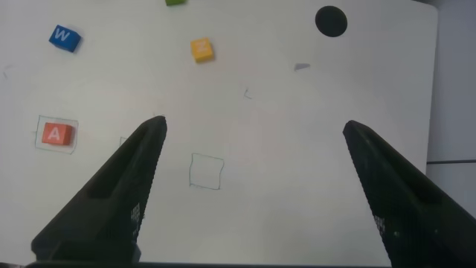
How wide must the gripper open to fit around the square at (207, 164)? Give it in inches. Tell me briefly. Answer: The square at (207, 164) has a width of 1.8 in.
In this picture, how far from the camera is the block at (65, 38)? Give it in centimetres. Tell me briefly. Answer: In camera coordinates, the block at (65, 38) has a depth of 35.7 cm.
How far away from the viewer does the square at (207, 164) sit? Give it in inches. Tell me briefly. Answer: The range from the camera to the square at (207, 164) is 14.6 in.
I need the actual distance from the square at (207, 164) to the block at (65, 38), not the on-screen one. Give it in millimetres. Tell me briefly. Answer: The distance of the square at (207, 164) from the block at (65, 38) is about 285 mm.
